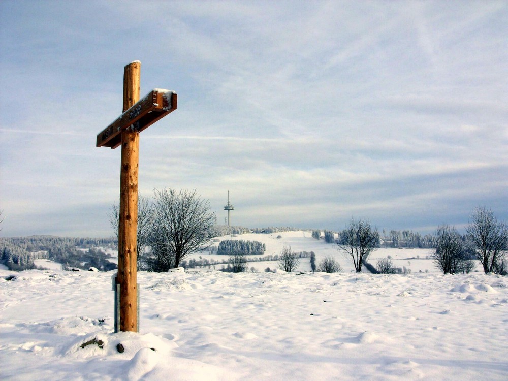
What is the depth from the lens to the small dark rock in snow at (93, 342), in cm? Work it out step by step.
Edges: (81, 344), (104, 344)
Actual size parallel to the image plane: about 31.5 cm
Size in pixels = 104 - 81 = 23 px
Focal length: about 320 px
Depth = focal length * actual size / size in pixels = 320 * 31.5 / 23 = 438.3 cm
